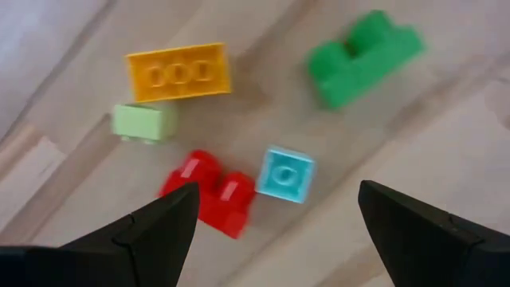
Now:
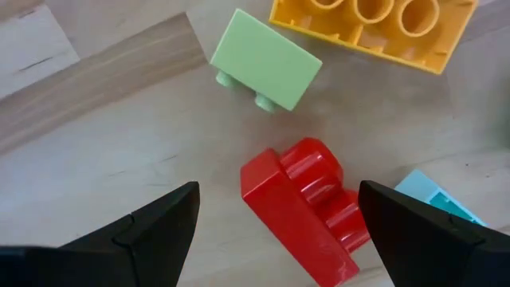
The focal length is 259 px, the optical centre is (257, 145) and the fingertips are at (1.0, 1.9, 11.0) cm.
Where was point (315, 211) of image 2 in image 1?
[210, 193]
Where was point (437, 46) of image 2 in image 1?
[221, 79]
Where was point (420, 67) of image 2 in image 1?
[217, 93]
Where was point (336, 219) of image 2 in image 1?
[226, 194]
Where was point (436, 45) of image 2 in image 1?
[221, 79]
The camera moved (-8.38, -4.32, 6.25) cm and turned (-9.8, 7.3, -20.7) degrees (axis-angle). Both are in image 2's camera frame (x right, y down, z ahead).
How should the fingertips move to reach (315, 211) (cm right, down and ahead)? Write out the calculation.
Same point in image 1: (210, 193)
Lens distortion: small
Without the rotation = (210, 193) rotated by (9.8, -7.3, 20.7) degrees = (170, 124)
Parallax in x = 170 - 315 = -145 px
Pixels from centre = 170 - 257 = -87 px
Depth = (focal length * move right - pixels from centre * move ahead) / parallax = (259 * (-8.38) - (-87) * 6.25) / (-145) = (-2170.42 - (-543.75)) / (-145) = -1626.67 / (-145) = 11.2 cm
Right of the camera = (x - centre x) * depth / focal length = (315 - 257) * 11.2 / 259 = 2.5 cm
Down from the camera = (y - centre y) * depth / focal length = (211 - 145) * 11.2 / 259 = 2.9 cm
From the fingertips = (right, down, depth) - fingertips = (2.5, 2.9, 11.2) - (1.0, 1.9, 11.0) = (1.5, 1.0, 0.2) cm
If I closed now, would that point be between the fingertips? yes
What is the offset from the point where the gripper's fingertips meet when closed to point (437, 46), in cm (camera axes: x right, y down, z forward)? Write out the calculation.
Same point in image 1: (221, 79)
Lens distortion: small
Without the rotation = (221, 79) rotated by (9.8, -7.3, 20.7) degrees = (220, 12)
Parallax in x = 220 - 437 = -217 px
Pixels from centre = 220 - 257 = -37 px
Depth = (focal length * move right - pixels from centre * move ahead) / parallax = (259 * (-8.38) - (-37) * 6.25) / (-217) = (-2170.42 - (-231.25)) / (-217) = -1939.17 / (-217) = 8.9 cm
Right of the camera = (x - centre x) * depth / focal length = (437 - 257) * 8.9 / 259 = 6.2 cm
Down from the camera = (y - centre y) * depth / focal length = (46 - 145) * 8.9 / 259 = -3.4 cm
From the fingertips = (right, down, depth) - fingertips = (6.2, -3.4, 8.9) - (1.0, 1.9, 11.0) = (5.2, -5.3, -2.1) cm
If I closed now, would that point be between the fingertips? no
